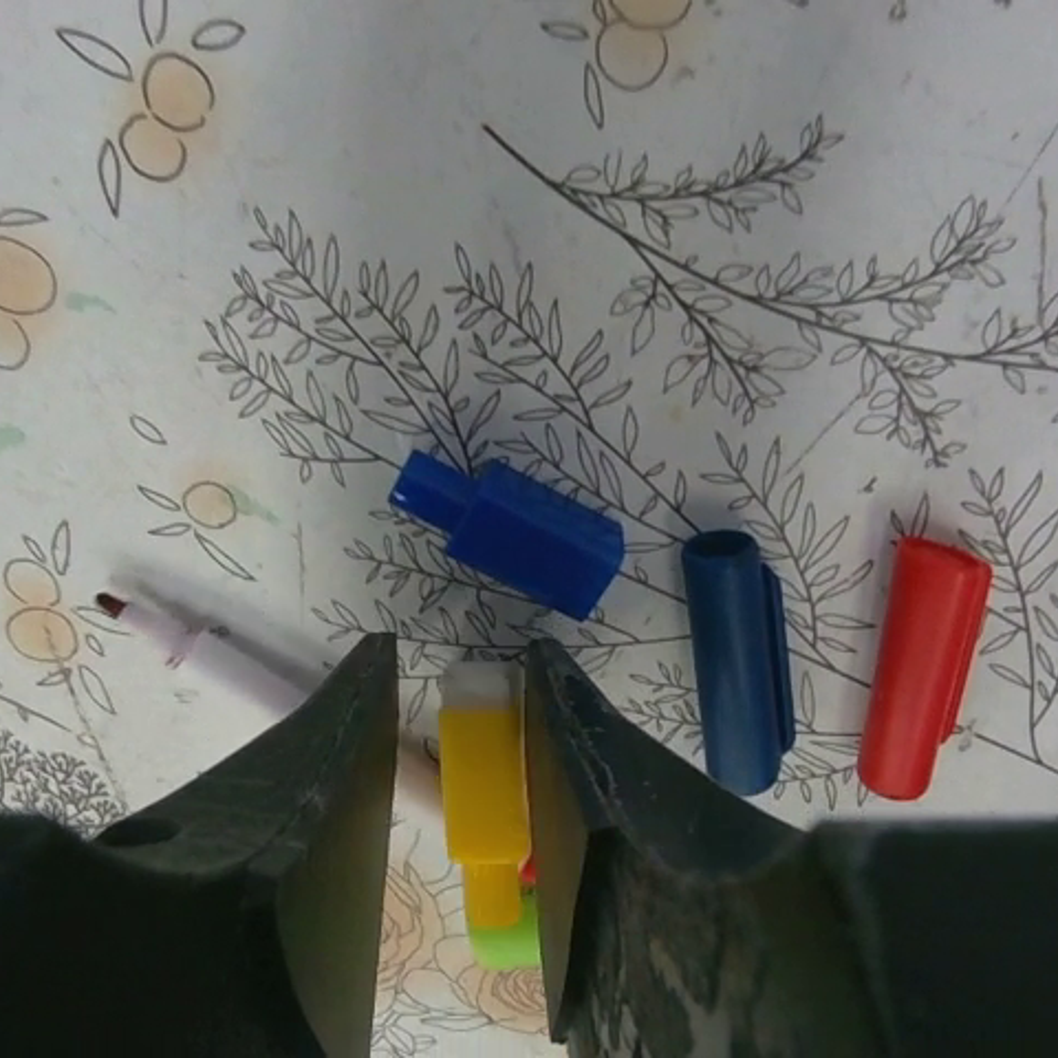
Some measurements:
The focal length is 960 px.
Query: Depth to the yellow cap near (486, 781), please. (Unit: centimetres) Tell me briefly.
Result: The yellow cap near (486, 781) appears at a camera distance of 14.3 centimeters.
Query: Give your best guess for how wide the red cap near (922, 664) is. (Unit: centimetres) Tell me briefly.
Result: In reality, the red cap near (922, 664) is 1.3 centimeters wide.
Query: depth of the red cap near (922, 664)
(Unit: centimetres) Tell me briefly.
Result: From the lens, the red cap near (922, 664) is about 13.7 centimeters away.
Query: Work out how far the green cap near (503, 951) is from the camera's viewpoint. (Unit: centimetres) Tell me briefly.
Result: Looking through the camera, the green cap near (503, 951) is about 16.9 centimeters away.
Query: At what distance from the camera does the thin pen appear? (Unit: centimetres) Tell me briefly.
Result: The camera is separated from the thin pen by 16.0 centimeters.
